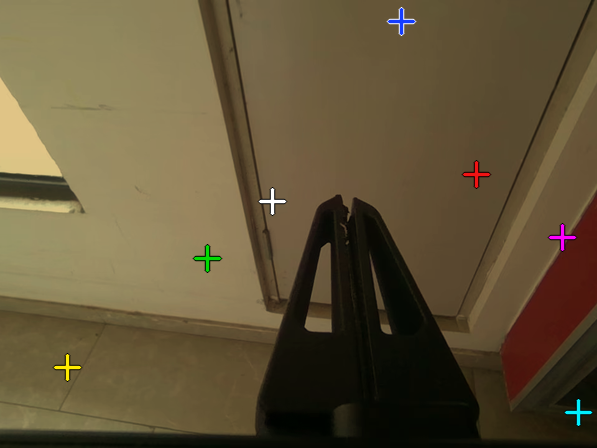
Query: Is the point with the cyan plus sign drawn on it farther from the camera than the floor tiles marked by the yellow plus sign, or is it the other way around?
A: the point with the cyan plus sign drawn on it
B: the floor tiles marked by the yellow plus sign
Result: B
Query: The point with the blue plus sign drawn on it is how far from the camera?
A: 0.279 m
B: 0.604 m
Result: B
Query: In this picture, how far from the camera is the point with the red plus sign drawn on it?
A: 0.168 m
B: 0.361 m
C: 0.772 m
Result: C
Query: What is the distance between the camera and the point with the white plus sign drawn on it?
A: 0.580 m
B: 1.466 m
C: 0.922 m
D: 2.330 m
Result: C
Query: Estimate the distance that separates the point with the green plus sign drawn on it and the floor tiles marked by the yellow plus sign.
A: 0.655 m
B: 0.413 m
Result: A
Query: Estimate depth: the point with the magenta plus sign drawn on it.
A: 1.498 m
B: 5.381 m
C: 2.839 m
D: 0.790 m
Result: D
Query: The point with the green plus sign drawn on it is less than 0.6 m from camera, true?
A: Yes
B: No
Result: B
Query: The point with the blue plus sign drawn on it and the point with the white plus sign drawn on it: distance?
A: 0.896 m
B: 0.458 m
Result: B
